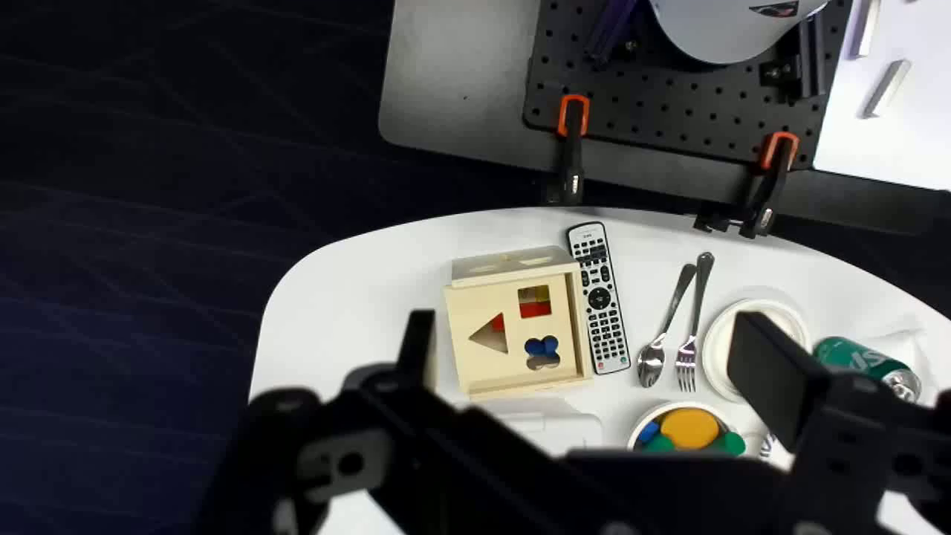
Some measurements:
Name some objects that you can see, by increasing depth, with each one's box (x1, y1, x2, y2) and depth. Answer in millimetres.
white plastic container: [478, 398, 603, 457], 643 mm
wooden shape sorter box: [444, 246, 592, 400], 670 mm
remote control: [567, 221, 632, 374], 705 mm
metal spoon: [637, 264, 697, 388], 737 mm
metal fork: [675, 252, 715, 392], 748 mm

